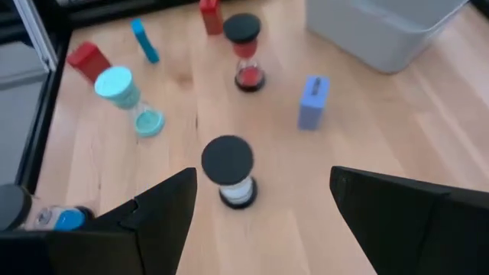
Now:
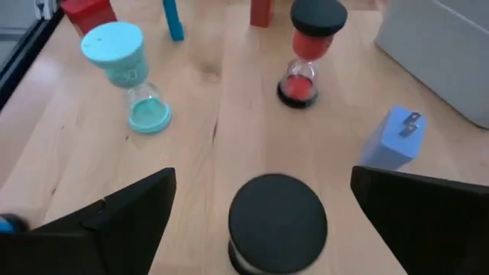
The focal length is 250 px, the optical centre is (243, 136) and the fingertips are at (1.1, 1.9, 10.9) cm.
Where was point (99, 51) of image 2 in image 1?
[106, 89]
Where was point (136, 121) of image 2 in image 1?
[140, 129]
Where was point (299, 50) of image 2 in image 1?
[239, 53]
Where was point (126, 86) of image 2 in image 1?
[128, 108]
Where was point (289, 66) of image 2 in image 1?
[238, 63]
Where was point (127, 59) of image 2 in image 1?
[125, 90]
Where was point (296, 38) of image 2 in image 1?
[233, 46]
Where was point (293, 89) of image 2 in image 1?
[244, 80]
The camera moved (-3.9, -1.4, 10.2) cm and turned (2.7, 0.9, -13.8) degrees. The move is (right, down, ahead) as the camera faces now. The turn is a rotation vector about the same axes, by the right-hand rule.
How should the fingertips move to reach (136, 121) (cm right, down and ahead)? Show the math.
Match in image 1: (140, 129)
Lens distortion: small
Corrected for the turn = (140, 129) rotated by (-2.7, -0.9, 13.8) degrees = (139, 116)
Parallax in y = 116 - 121 = -5 px, too small to triangulate
Estimated depth ≈ 25.0 cm
Right of the camera = (x - centre x) · depth / focal length = (136 - 243) · 25.0 / 250 = -10.7 cm
Down from the camera = (y - centre y) · depth / focal length = (121 - 136) · 25.0 / 250 = -1.5 cm
Offset = (right, down, depth) - fingertips = (-10.7, -1.5, 25.0) - (1.1, 1.9, 10.9) = (-11.8, -3.4, 14.1) cm
Would the fingertips close on that exact spot? no
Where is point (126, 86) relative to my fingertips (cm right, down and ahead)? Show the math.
Match in image 1: (128, 108)
Lens distortion: small
Corrected for the turn = (128, 108) rotated by (-2.7, -0.9, 13.8) degrees = (133, 93)
Parallax in x = 133 - 126 = 7 px, too small to triangulate
Estimated depth ≈ 20.1 cm
Right of the camera = (x - centre x) · depth / focal length = (126 - 243) · 20.1 / 250 = -9.4 cm
Down from the camera = (y - centre y) · depth / focal length = (86 - 136) · 20.1 / 250 = -4.0 cm
Offset = (right, down, depth) - fingertips = (-9.4, -4.0, 20.1) - (1.1, 1.9, 10.9) = (-10.5, -5.9, 9.2) cm
Would the fingertips close on that exact spot? no
